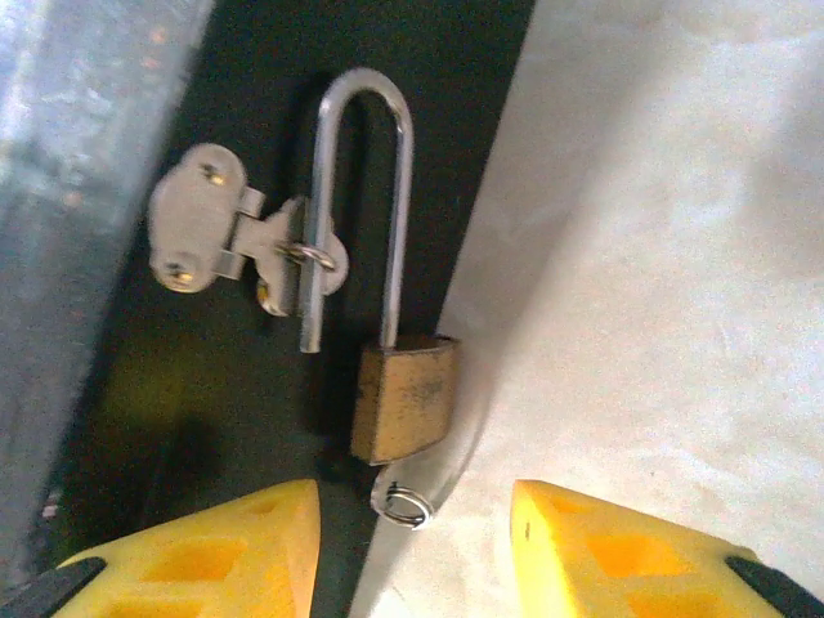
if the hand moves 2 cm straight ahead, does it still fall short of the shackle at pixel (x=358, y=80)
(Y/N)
Y.

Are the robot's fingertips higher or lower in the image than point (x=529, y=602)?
Higher.

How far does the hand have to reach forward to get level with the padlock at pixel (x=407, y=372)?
2.8 cm.

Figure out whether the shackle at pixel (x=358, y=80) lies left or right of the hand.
Left.

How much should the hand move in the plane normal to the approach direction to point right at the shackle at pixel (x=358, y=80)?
1.0 cm to the left and 7.1 cm up.

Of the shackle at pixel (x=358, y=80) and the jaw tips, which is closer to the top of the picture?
The shackle at pixel (x=358, y=80).

